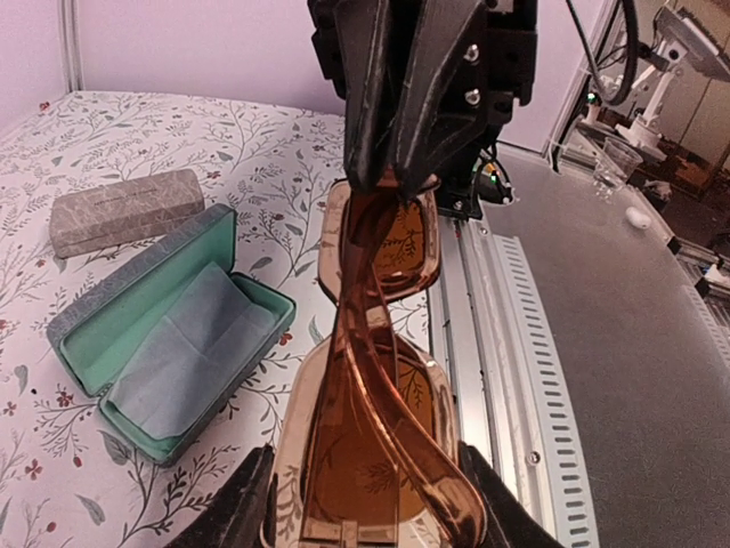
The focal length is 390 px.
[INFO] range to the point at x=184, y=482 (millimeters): 198
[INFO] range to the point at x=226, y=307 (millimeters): 290
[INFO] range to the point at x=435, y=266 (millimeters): 131
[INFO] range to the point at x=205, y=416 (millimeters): 227
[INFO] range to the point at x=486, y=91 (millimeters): 151
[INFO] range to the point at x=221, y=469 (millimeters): 211
